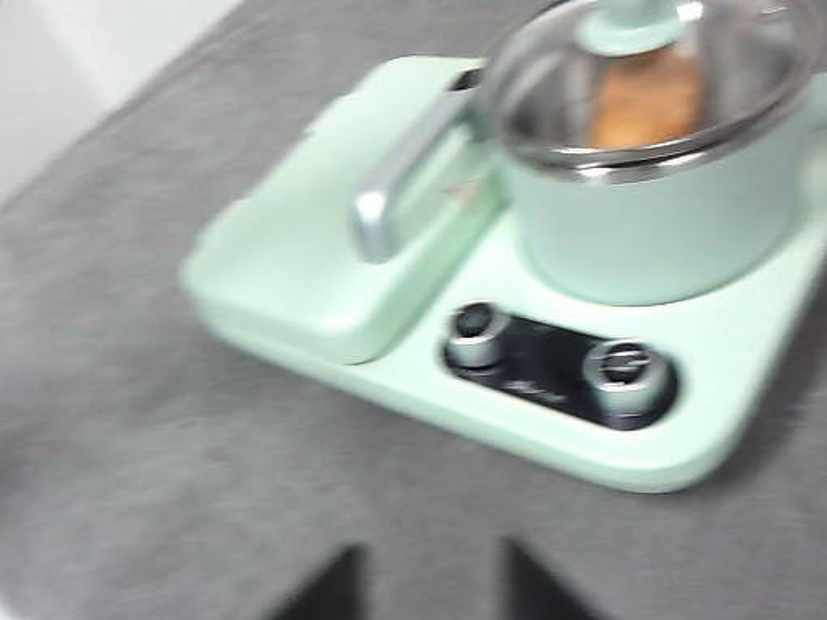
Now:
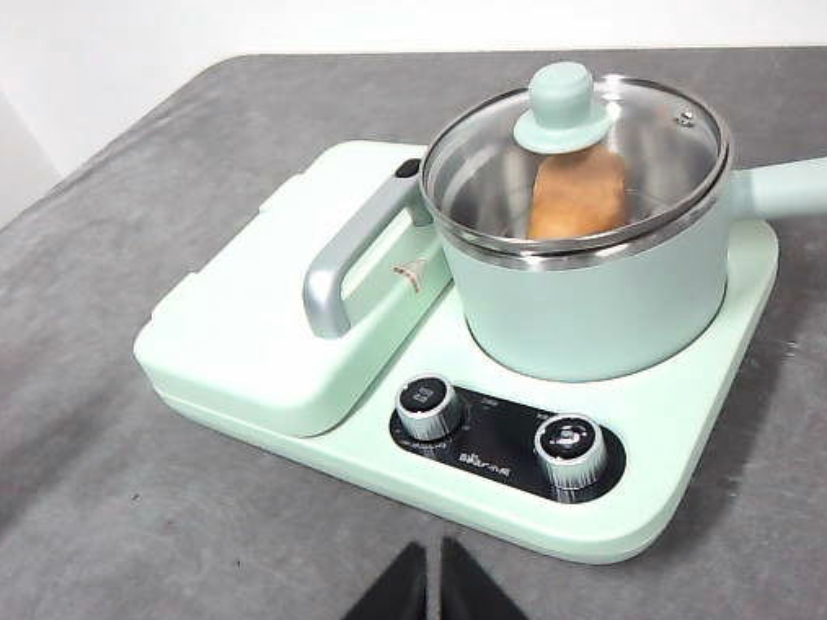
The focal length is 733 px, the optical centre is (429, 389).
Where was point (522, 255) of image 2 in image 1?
[583, 168]
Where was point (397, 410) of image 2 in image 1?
[445, 336]
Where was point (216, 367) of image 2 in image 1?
[261, 292]
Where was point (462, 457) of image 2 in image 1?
[512, 384]
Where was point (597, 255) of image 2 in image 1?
[664, 165]
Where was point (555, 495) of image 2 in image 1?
[608, 422]
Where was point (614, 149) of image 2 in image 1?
[688, 51]
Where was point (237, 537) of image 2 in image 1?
[284, 464]
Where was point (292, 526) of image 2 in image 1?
[339, 453]
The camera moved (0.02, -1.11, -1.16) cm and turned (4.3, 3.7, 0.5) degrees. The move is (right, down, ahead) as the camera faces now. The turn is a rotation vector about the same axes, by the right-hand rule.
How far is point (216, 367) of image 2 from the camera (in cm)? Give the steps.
Match in image 1: (261, 292)
Lens distortion: small
Without the rotation = (261, 292) rotated by (-4.3, -3.7, -0.5) degrees = (211, 348)
Disparity in y = 348 − 367 = -19 px
Pixels from centre = 348 − 389 = -41 px
Depth = (focal length × move down − pixels from centre × move ahead) / disparity = (733 × (-1.11) − (-41) × (-1.16)) / (-19) = (-813.63 − 47.56) / (-19) = -861.19 / (-19) = 45.3 cm
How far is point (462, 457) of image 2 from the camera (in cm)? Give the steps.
Match in image 1: (512, 384)
Lens distortion: small
Without the rotation = (512, 384) rotated by (-4.3, -3.7, -0.5) degrees = (465, 438)
Disparity in y = 438 − 457 = -19 px
Pixels from centre = 438 − 389 = 49 px
Depth = (focal length × move down − pixels from centre × move ahead) / disparity = (733 × (-1.11) − 49 × (-1.16)) / (-19) = (-813.63 − (-56.84)) / (-19) = -756.79 / (-19) = 39.8 cm
